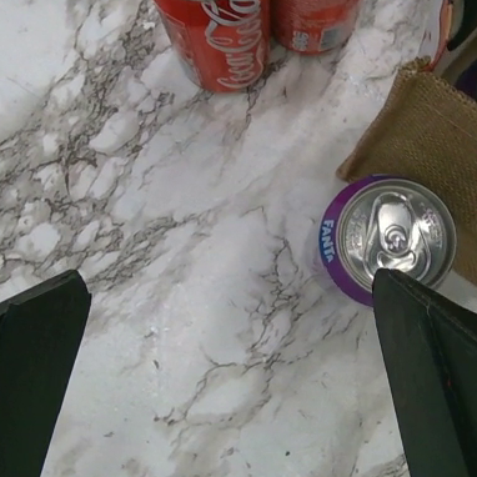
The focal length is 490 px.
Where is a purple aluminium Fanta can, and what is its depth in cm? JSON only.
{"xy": [386, 220], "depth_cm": 22.1}
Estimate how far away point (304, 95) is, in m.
0.35
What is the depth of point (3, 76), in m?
0.36
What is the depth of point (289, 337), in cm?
32.7
